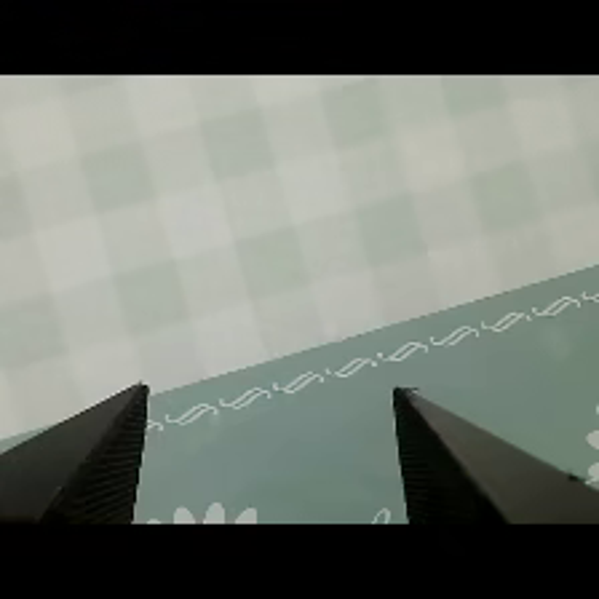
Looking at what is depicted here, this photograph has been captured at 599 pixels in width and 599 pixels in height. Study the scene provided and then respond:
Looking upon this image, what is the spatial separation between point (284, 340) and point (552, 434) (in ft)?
0.594

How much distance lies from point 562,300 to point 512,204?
0.070 m

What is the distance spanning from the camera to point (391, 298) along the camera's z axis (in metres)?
0.404

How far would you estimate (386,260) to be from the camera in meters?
0.404

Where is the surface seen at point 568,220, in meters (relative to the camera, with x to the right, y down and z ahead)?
(0.185, -0.057, 0.412)

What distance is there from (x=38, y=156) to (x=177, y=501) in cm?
22.7

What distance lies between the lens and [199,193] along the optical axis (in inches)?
15.64

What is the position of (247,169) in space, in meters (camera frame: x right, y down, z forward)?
(-0.020, -0.087, 0.399)

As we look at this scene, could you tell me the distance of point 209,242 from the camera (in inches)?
15.64

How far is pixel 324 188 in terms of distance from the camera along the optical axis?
0.402 metres

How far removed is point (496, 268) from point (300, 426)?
6.26 inches

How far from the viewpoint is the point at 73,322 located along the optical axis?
39.2cm

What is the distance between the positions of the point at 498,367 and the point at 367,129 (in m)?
0.172

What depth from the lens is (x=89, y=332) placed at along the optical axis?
392mm

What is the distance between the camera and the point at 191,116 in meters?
0.398

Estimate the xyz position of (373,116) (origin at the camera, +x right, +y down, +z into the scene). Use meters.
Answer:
(0.059, -0.122, 0.405)

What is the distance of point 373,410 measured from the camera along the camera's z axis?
402 millimetres

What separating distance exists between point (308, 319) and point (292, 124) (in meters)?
0.123
